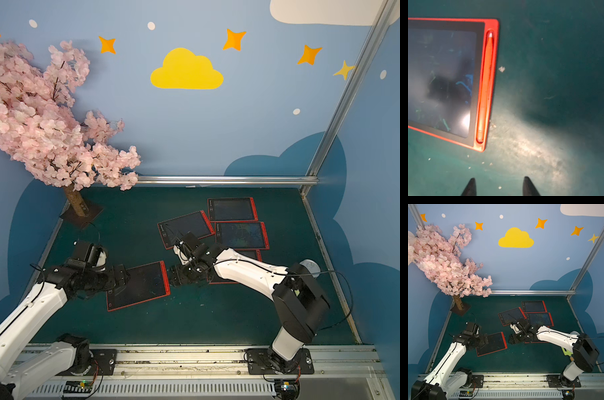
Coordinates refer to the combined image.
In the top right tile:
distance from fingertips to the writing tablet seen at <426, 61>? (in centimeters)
about 17.5 centimeters
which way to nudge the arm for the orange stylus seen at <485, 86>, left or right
left
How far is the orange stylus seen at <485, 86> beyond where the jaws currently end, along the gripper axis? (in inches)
about 3.6 inches
